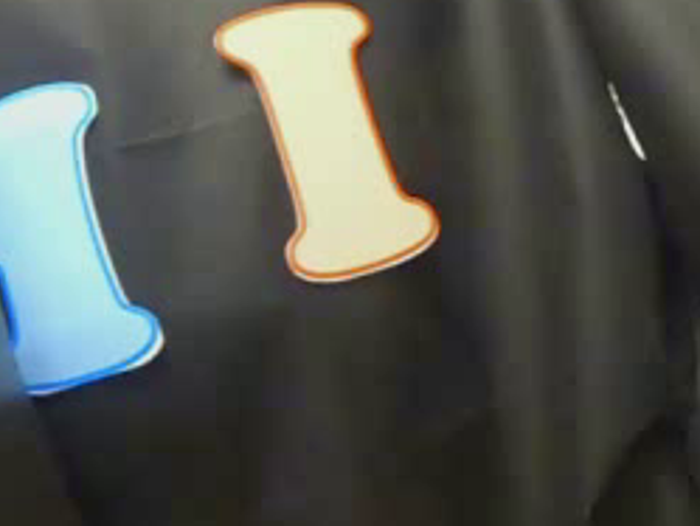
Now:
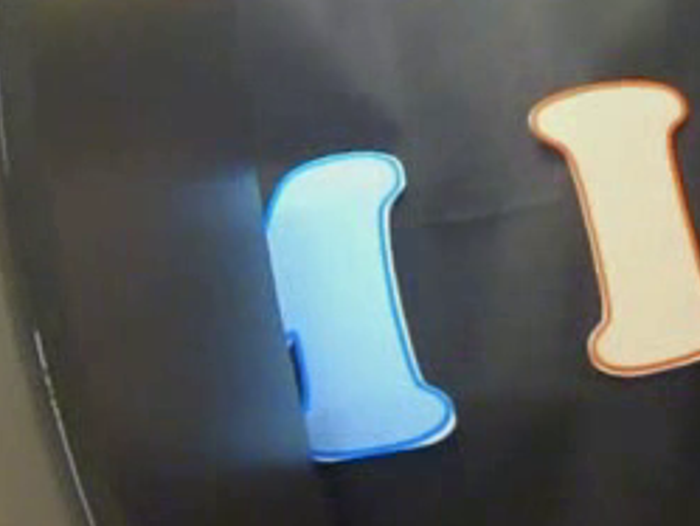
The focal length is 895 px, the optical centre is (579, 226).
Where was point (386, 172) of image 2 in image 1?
[80, 101]
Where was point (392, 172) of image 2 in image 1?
[85, 101]
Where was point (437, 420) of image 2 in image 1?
[144, 341]
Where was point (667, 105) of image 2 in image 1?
[349, 23]
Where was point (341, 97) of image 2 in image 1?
[35, 34]
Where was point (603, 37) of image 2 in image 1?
out of view
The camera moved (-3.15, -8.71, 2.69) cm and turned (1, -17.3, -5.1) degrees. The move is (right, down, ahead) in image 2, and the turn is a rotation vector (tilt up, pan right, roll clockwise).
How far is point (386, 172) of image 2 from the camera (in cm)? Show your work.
Same point in image 1: (80, 101)
Lens distortion: too large to triangulate
Depth by eye ≈ 76.3 cm
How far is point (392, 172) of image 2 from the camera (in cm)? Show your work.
Same point in image 1: (85, 101)
Lens distortion: too large to triangulate
Depth by eye ≈ 76.8 cm
